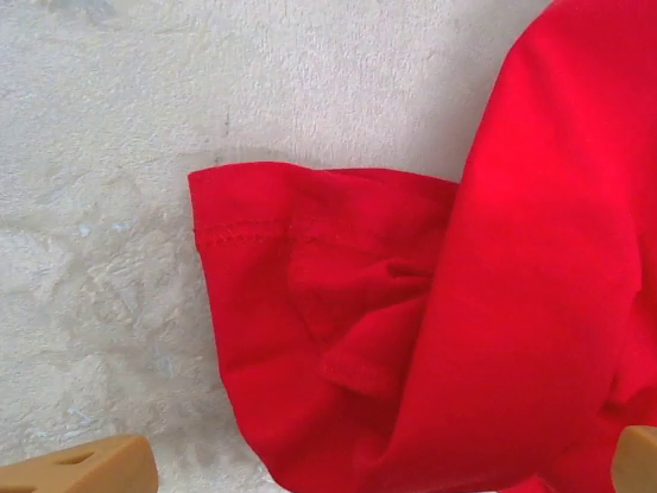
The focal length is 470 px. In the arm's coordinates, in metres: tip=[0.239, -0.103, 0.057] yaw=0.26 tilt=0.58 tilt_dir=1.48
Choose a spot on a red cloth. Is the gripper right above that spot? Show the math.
Red cloth: at (429, 337)
Where the gripper would land: (360, 427)
Gap right in the picture ≈ 0.014 m
Gap up in the picture ≈ 0.022 m
Picture right, in the arm's axes = (cos(yaw), sin(yaw)) = (cos(0.26), sin(0.26)) = (0.966, 0.257)
Picture up, in the arm's axes = (-sin(yaw), cos(yaw)) = (-0.257, 0.966)
Move = gap right × picture right + gap up × picture up = 0.014 × (0.966, 0.257) + 0.022 × (-0.257, 0.966) = (0.008, 0.025) m
New position = tip + move = (0.239, -0.103) + (0.008, 0.025) = (0.247, -0.078) m
Distance to move = √(0.008² + 0.025²) = 0.026 m
Lined up (within 0.02 m)? 0.026 ≥ 0.02, so no
